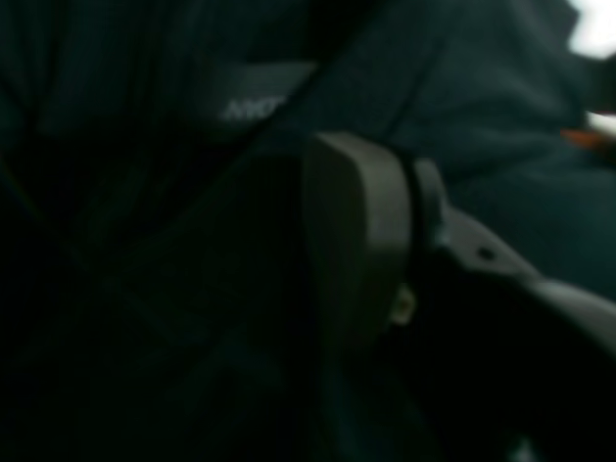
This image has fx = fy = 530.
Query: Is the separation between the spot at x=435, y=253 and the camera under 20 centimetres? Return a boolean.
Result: True
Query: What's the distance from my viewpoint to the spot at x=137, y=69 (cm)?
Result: 10.3
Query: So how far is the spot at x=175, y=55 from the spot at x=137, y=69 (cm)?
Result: 0.8
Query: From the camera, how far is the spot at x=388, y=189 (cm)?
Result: 8.6
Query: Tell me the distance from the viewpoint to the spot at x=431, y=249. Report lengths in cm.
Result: 8.7
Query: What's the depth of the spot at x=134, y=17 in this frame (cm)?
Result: 10.3
